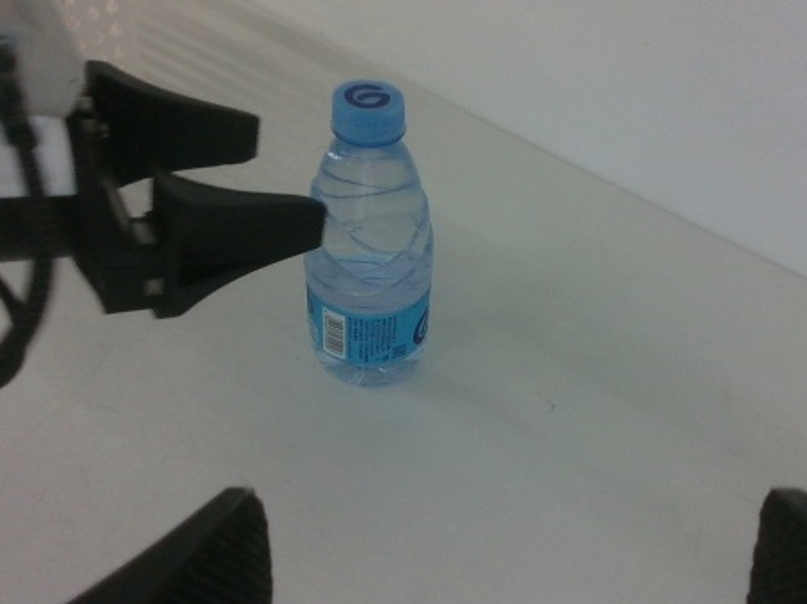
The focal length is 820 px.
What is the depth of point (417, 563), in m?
0.386
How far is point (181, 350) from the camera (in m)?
0.460
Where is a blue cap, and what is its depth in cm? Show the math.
Pixel: (367, 100)
Opposite edges: (333, 112), (403, 112)
Span in the image = 403 - 333 = 70 px
Actual span: about 3.0 cm
Distance = focal length * actual span / span in the image = 820 * 3.0 / 70 = 35.1 cm
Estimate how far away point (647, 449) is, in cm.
45.0
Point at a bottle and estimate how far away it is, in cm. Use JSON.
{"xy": [371, 267], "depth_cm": 38.7}
